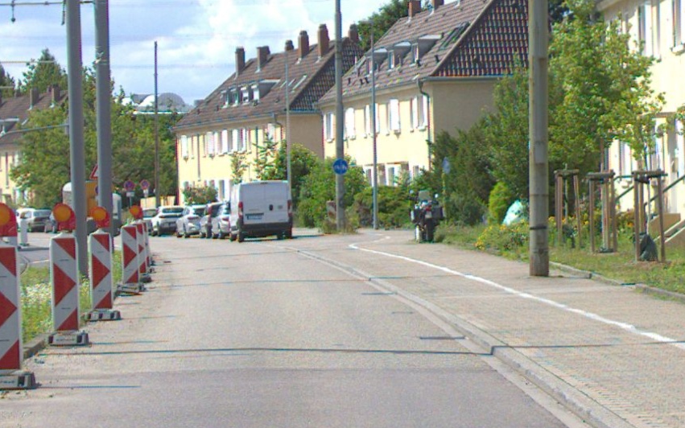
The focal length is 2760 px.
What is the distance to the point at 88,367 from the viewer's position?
25.1 m

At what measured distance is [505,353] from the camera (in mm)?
26446

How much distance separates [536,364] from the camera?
24.3 m

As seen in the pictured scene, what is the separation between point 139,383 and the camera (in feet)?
74.6

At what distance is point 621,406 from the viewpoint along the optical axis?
1863cm
